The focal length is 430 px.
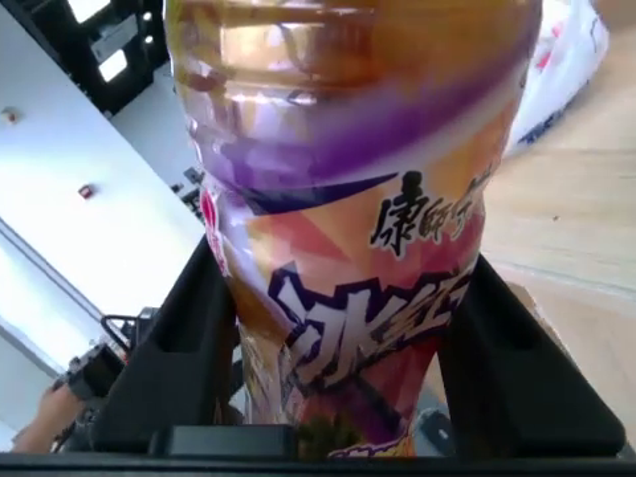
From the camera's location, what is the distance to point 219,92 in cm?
6.4

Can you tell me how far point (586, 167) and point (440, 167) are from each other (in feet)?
1.200

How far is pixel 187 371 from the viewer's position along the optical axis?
0.075 metres

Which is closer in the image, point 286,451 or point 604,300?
point 286,451

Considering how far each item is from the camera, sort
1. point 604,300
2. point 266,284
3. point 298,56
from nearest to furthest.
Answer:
point 298,56
point 266,284
point 604,300

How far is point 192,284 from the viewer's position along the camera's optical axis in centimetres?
9.5

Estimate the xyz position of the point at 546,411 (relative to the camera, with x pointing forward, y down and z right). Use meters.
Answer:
(0.070, 0.028, 0.036)

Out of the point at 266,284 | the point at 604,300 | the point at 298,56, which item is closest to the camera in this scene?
the point at 298,56

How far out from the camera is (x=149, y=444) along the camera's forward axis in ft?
0.208

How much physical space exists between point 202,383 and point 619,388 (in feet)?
1.333

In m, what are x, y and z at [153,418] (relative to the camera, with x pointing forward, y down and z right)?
(0.067, 0.029, -0.026)

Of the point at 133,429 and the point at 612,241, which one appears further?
the point at 612,241

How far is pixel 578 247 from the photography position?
0.307 m

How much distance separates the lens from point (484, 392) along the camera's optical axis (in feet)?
0.260

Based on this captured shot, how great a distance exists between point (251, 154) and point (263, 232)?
0.014 m

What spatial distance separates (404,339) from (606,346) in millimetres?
306

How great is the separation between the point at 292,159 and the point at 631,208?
12.62 inches

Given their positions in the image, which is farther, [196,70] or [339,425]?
[339,425]

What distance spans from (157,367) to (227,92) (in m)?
0.049

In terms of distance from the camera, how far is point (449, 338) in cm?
9.8

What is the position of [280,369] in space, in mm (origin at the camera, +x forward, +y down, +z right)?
(91, 28, -8)

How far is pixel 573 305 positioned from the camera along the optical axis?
309mm

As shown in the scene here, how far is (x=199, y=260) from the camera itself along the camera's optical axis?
0.327 feet
